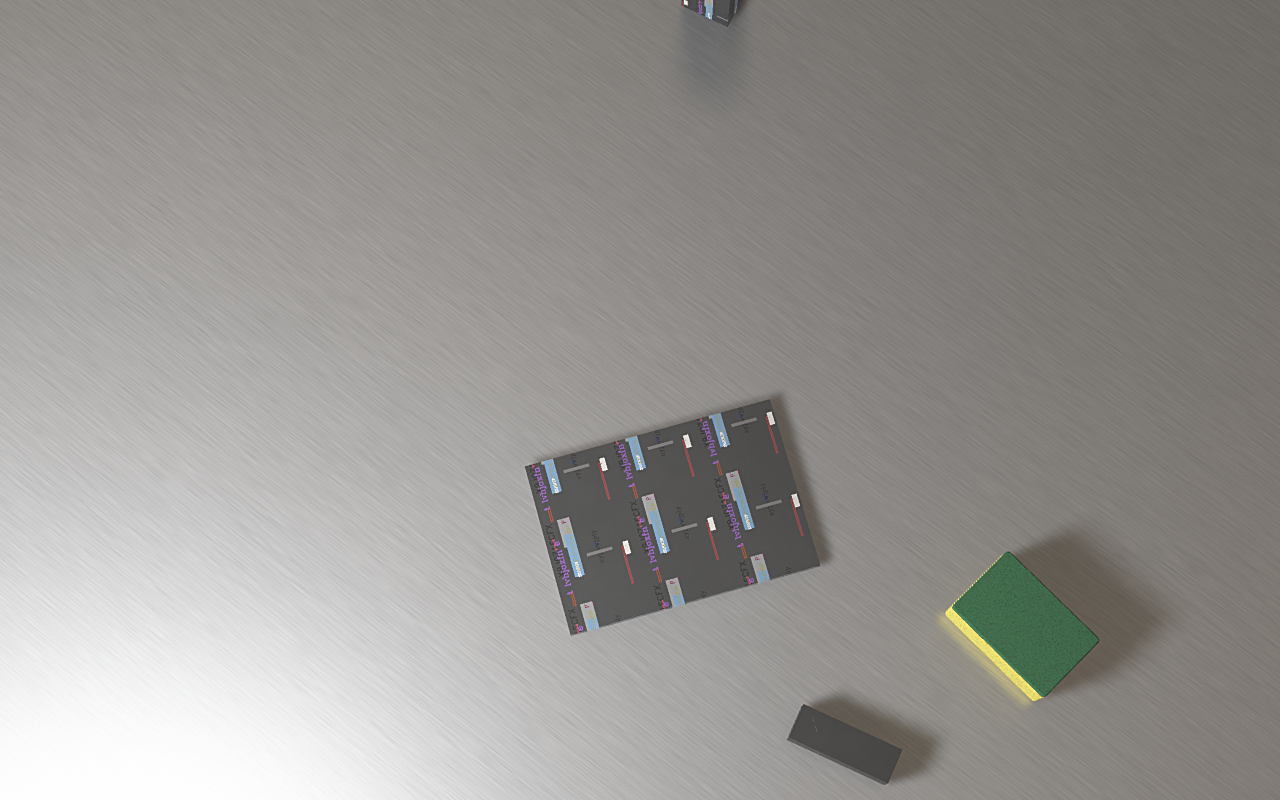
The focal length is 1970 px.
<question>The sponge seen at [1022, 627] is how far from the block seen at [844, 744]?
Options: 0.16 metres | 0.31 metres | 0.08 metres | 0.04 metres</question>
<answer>0.16 metres</answer>
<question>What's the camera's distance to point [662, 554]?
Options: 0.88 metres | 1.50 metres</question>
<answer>1.50 metres</answer>
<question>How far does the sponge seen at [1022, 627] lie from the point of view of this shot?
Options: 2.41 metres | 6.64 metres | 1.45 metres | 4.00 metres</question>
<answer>1.45 metres</answer>
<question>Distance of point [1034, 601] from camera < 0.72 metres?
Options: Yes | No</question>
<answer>No</answer>
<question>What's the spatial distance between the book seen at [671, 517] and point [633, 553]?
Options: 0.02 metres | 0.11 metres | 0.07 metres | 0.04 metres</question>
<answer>0.04 metres</answer>
